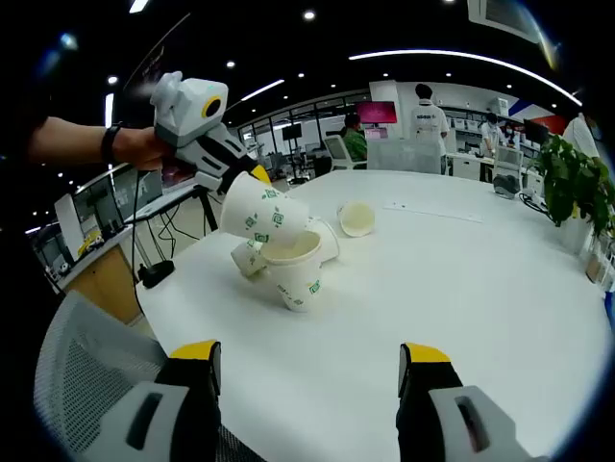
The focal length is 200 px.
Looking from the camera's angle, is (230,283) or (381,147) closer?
(230,283)

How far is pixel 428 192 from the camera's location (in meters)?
0.630

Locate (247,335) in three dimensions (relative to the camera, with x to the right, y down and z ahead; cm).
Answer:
(-7.9, 11.4, 23.8)

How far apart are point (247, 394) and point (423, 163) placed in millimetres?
1189

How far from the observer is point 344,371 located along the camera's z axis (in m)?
0.178

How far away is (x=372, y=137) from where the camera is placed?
102.25 inches

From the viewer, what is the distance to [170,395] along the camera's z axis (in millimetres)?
49

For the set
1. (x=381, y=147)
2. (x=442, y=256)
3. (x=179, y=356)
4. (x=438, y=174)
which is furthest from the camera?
(x=381, y=147)

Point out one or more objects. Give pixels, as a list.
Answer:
- grey mesh-cloth chair [91,371]

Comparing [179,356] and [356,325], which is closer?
[179,356]

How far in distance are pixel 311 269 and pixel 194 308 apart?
221 millimetres

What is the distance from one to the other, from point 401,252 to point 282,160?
5154mm

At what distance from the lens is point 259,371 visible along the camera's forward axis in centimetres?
19.0

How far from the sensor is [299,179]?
4.535 meters

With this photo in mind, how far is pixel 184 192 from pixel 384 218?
0.617m

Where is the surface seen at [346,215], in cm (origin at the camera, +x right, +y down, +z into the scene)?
(8.0, -6.7, 41.3)

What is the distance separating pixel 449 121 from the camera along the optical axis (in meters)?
3.002

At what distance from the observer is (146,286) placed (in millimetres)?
370
